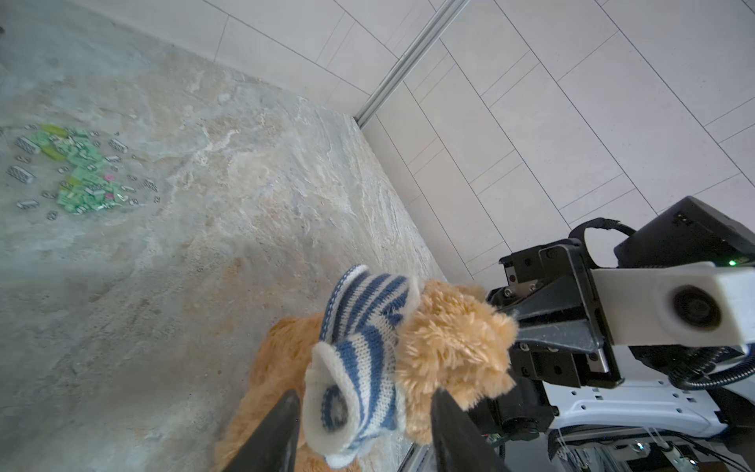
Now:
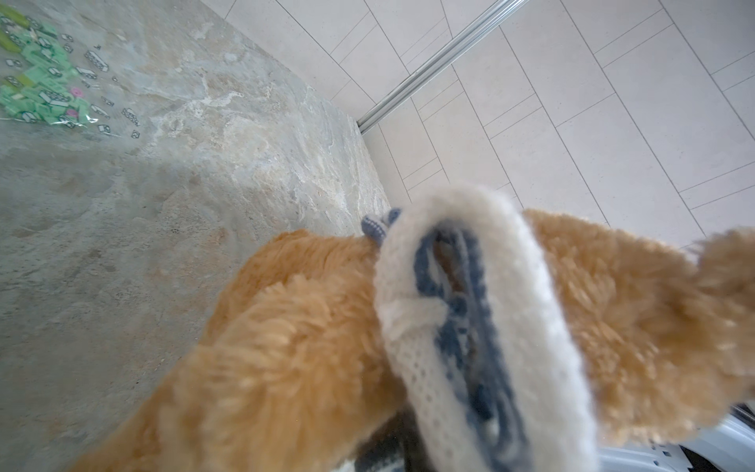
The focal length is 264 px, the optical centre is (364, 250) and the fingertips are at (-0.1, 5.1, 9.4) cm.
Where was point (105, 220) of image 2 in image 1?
[147, 274]
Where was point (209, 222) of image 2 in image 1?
[226, 256]
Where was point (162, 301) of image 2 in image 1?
[198, 329]
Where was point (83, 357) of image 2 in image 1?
[150, 380]
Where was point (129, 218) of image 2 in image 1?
[164, 268]
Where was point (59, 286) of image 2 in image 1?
[125, 332]
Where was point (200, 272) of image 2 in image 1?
[225, 300]
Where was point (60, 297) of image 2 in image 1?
[127, 340]
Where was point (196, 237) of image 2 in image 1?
[218, 271]
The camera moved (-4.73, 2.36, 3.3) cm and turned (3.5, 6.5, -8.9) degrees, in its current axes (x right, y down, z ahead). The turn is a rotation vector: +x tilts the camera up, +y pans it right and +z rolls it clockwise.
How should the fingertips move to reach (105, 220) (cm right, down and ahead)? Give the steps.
Same point in image 1: (147, 274)
Lens distortion: small, but non-square pixels can throw off triangulation
Depth by eye ≈ 20.5 cm
Right of the camera = (x - centre x) × depth / focal length = (105 - 364) × 20.5 / 264 = -20.1 cm
Down from the camera = (y - centre y) × depth / focal length = (220 - 250) × 20.5 / 264 = -2.3 cm
Offset = (right, down, depth) - fingertips = (-20.1, -2.3, 20.5) - (-0.1, 5.1, 9.4) = (-20.0, -7.4, 11.1) cm
Between the fingers? no
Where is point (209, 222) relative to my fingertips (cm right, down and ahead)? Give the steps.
Same point in image 1: (226, 256)
Lens distortion: small, but non-square pixels can throw off triangulation
Depth by eye ≈ 27.6 cm
Right of the camera = (x - centre x) × depth / focal length = (209 - 364) × 27.6 / 264 = -16.2 cm
Down from the camera = (y - centre y) × depth / focal length = (222 - 250) × 27.6 / 264 = -2.9 cm
Offset = (right, down, depth) - fingertips = (-16.2, -2.9, 27.6) - (-0.1, 5.1, 9.4) = (-16.1, -8.0, 18.2) cm
Between the fingers? no
